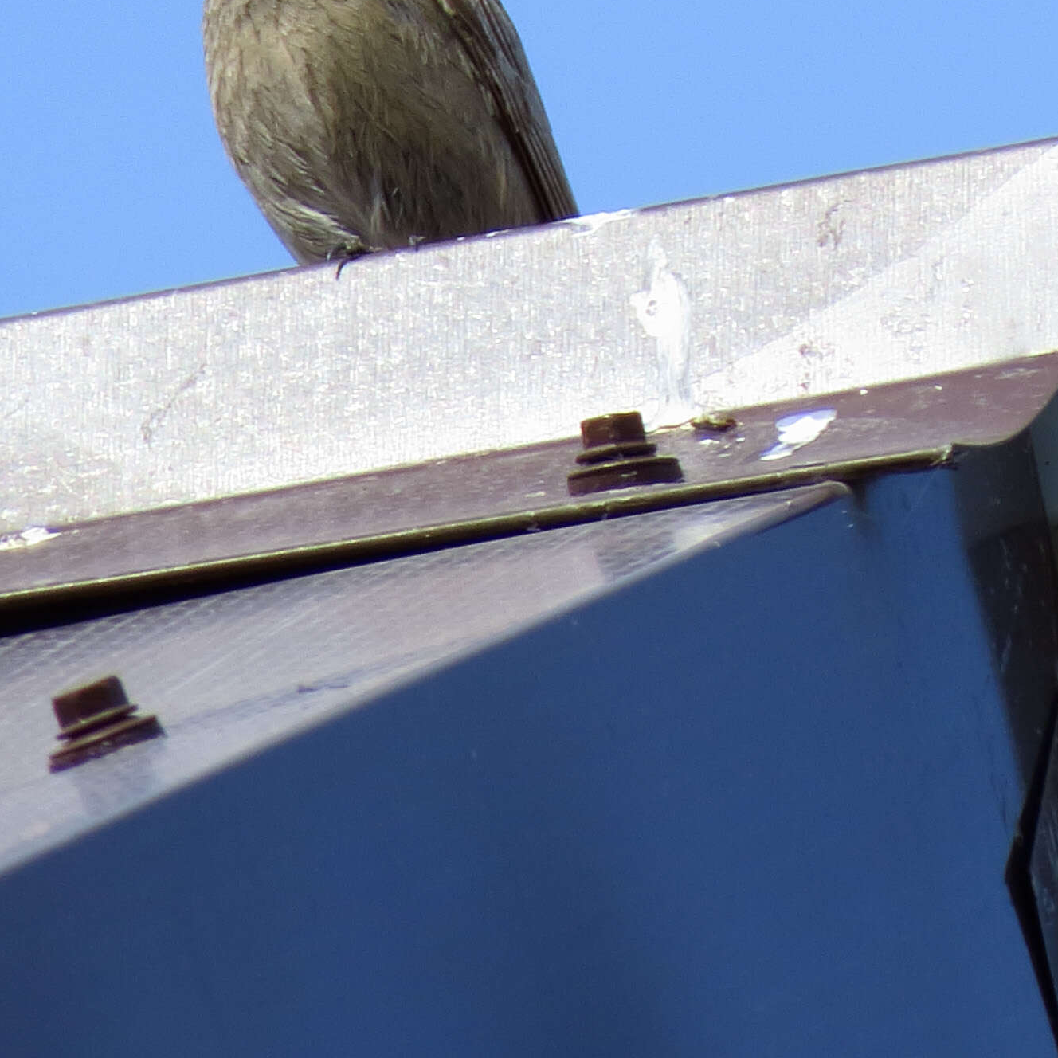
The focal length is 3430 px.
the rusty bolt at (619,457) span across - 0.6 inches
